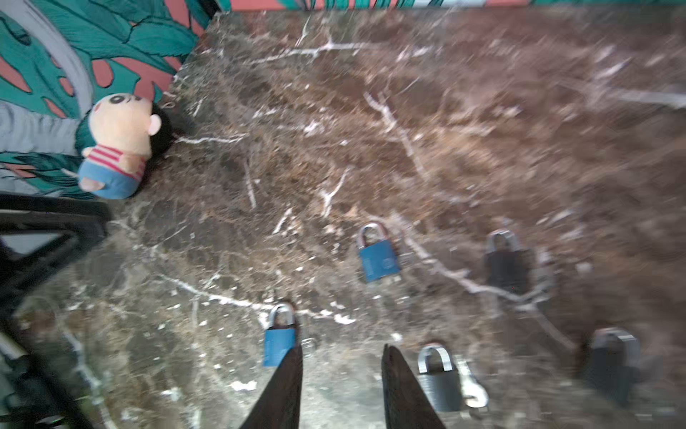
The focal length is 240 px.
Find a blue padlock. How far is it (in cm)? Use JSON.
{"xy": [379, 261], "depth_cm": 26.1}
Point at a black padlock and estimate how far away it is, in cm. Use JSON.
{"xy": [611, 367], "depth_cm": 18.8}
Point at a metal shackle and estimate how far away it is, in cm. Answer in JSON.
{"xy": [434, 346], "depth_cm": 22.6}
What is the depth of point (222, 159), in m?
0.41
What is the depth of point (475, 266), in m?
0.25
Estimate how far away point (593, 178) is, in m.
0.24
